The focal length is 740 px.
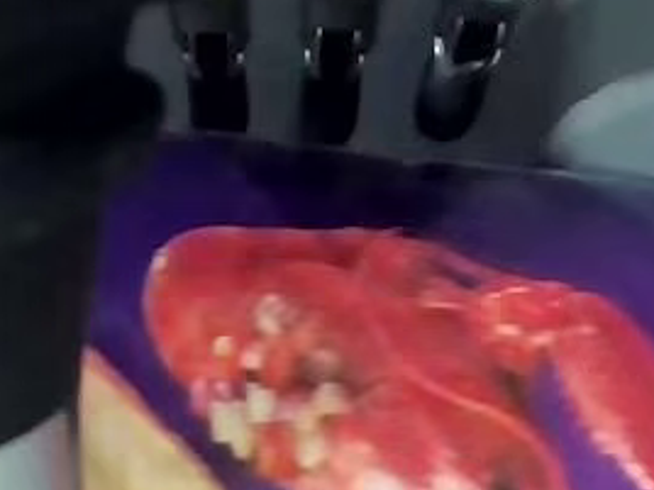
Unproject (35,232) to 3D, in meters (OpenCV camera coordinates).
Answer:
(-0.020, -0.001, 0.049)

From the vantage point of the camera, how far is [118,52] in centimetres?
5.3

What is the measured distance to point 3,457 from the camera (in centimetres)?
5.6

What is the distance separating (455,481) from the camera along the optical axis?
0.268ft

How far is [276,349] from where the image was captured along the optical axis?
78 mm

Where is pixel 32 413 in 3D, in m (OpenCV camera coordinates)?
(-0.024, 0.014, 0.057)

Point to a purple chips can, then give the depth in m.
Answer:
(440, 408), 0.084 m

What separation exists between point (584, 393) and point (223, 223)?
1.81 inches

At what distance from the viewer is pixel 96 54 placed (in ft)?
0.16

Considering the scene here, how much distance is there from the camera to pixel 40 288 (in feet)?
0.17

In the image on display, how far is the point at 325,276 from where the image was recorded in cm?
8.4

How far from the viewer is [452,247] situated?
9.2cm

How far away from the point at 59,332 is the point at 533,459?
56 millimetres
